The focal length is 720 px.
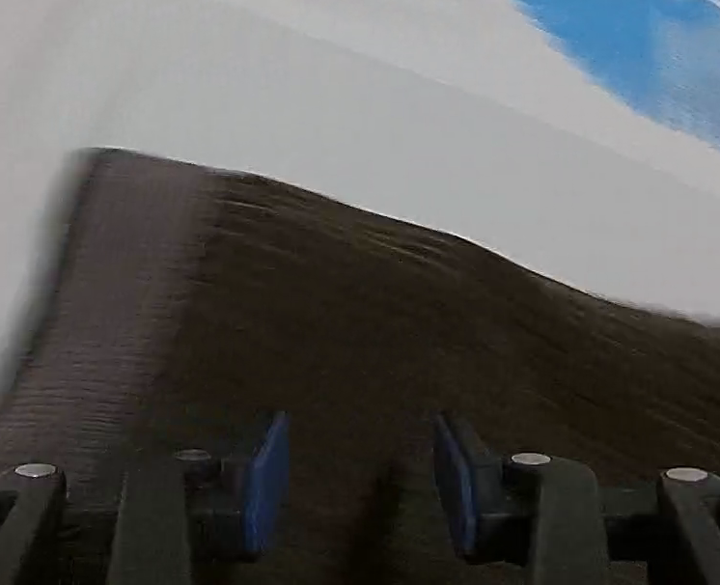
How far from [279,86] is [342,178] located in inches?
2.10

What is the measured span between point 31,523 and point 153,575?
20mm

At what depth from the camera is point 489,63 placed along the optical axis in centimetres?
34.8

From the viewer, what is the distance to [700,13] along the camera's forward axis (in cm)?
42.7

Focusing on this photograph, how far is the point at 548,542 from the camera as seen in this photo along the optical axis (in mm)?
81

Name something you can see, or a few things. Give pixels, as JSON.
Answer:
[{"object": "dark brown pants", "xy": [529, 379]}, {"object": "ribbed elastic waistband", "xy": [114, 283]}]

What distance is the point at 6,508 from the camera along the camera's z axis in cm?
8.7

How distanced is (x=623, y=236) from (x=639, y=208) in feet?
0.07

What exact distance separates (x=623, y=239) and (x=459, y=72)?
0.11 meters

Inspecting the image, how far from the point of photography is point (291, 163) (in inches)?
11.53

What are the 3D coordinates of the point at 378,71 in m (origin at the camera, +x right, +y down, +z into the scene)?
(0.009, -0.102, 0.327)

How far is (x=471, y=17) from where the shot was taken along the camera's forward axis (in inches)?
14.13

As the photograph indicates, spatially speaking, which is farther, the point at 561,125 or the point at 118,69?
the point at 561,125

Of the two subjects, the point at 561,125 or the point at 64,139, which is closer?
the point at 64,139

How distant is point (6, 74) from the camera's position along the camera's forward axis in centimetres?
28.0

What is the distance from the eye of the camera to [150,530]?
8.3 centimetres

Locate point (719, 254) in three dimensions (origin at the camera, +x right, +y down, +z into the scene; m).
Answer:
(0.182, -0.018, 0.337)
